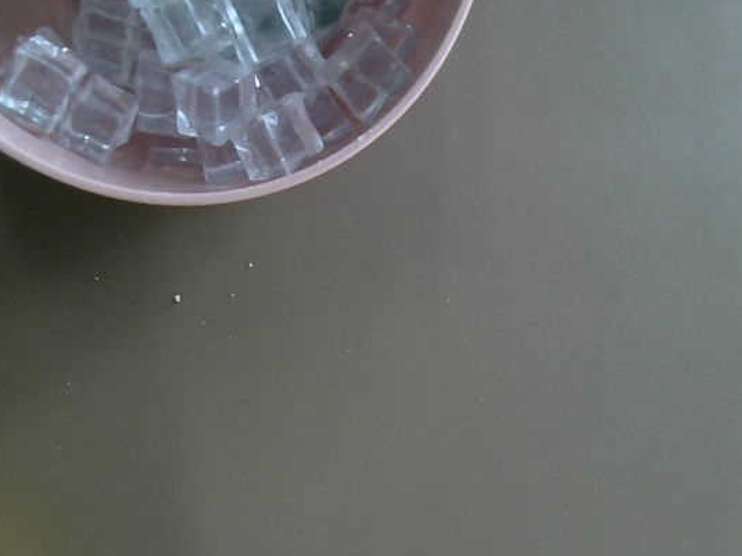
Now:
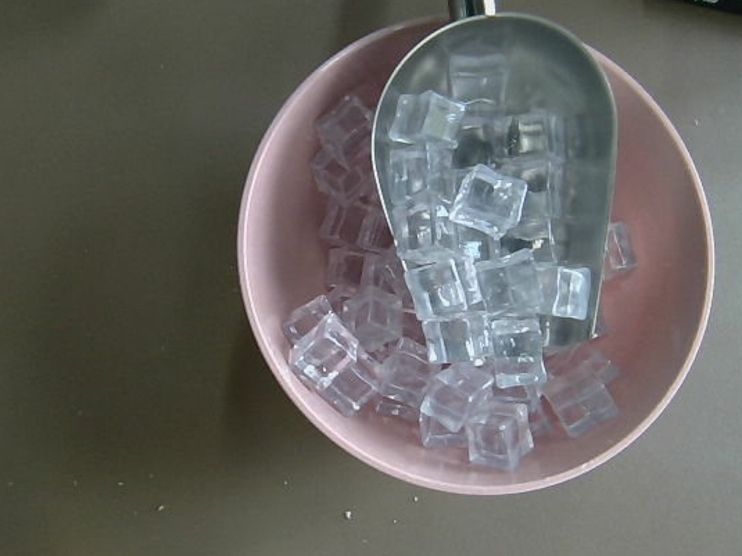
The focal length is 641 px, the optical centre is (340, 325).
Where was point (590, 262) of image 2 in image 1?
out of view
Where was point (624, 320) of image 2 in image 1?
out of view
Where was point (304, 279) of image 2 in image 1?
[33, 21]
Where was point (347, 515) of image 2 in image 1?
[176, 298]
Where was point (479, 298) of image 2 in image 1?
out of view
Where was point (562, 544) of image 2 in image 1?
[427, 280]
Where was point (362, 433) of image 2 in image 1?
[116, 176]
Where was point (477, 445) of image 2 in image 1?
[255, 160]
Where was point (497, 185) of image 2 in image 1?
out of view
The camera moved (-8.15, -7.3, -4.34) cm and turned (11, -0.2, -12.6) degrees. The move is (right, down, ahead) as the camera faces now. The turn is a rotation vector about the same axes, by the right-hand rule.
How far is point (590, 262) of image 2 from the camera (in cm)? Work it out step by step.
Same point in image 1: out of view, so can't triangulate
Depth ≈ 27.5 cm
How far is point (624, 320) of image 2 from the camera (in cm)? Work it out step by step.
Same point in image 1: out of view, so can't triangulate
Depth ≈ 31.2 cm
